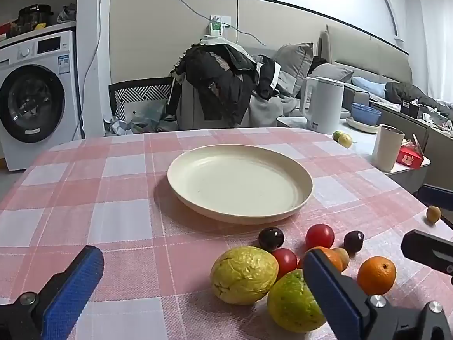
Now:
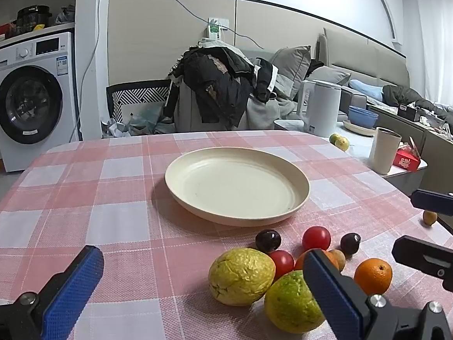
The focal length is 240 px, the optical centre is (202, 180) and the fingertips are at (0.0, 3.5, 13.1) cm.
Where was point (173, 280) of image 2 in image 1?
[175, 278]
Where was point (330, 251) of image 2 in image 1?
[333, 250]
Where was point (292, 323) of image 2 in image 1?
[295, 322]
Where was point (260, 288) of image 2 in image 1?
[263, 286]
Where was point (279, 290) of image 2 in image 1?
[282, 289]
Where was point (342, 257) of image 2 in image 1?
[345, 255]
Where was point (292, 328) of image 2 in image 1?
[295, 328]
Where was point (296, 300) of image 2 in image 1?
[300, 299]
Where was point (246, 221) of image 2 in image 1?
[249, 219]
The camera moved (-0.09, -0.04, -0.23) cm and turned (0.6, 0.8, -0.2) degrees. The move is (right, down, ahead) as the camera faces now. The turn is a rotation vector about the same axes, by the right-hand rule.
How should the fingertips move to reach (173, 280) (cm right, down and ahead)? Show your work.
Match in image 1: (175, 278)
Lens distortion: small
Corrected for the turn = (175, 278) rotated by (-0.6, -0.8, 0.2) degrees = (171, 281)
Parallax in x = 171 - 173 = -2 px, too small to triangulate
Estimated depth ~ 20.8 cm
Right of the camera ~ -2.8 cm
Down from the camera ~ 9.3 cm
From the fingertips = (right, down, depth) - fingertips = (-2.8, 9.3, 20.8) - (0.0, 3.5, 13.1) = (-2.8, 5.8, 7.7) cm
Between the fingers? no
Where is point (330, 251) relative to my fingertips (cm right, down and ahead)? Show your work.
Match in image 1: (333, 250)
Lens distortion: too large to triangulate
Estimated depth ~ 20.1 cm
Right of the camera ~ 12.3 cm
Down from the camera ~ 6.9 cm
From the fingertips = (right, down, depth) - fingertips = (12.3, 6.9, 20.1) - (0.0, 3.5, 13.1) = (12.3, 3.4, 7.0) cm
Between the fingers? no
